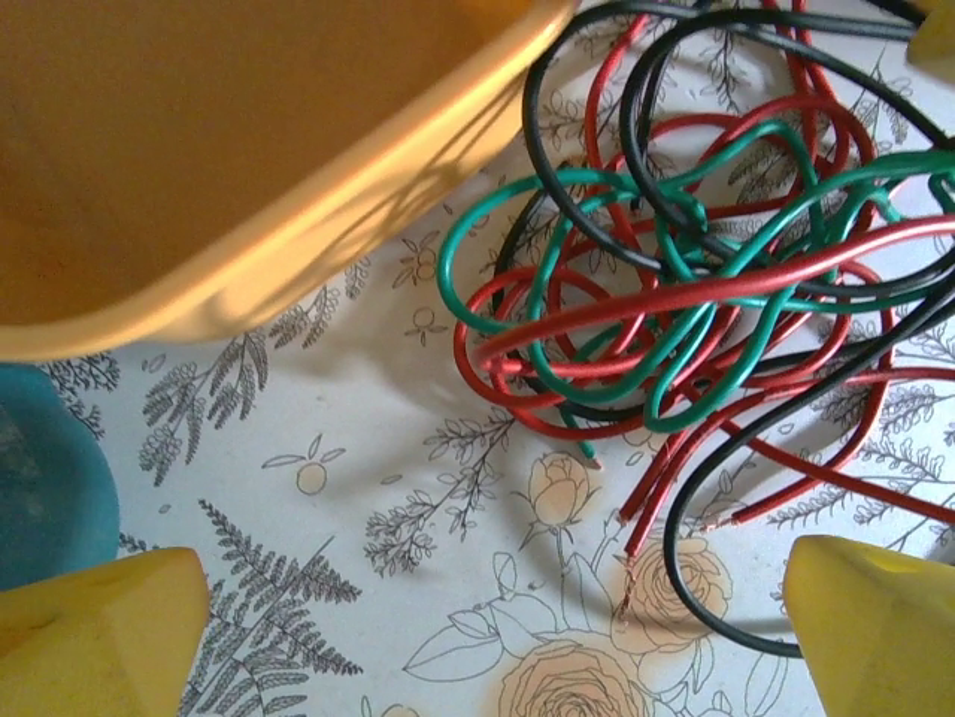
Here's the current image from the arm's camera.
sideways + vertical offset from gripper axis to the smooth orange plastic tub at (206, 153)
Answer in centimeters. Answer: To line the gripper up with the smooth orange plastic tub at (206, 153) in its own frame, it should move 8.0 centimeters left and 5.3 centimeters up.
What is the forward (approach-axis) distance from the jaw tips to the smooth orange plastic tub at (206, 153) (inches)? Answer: The axial distance from the jaws to the smooth orange plastic tub at (206, 153) is 4.0 inches.
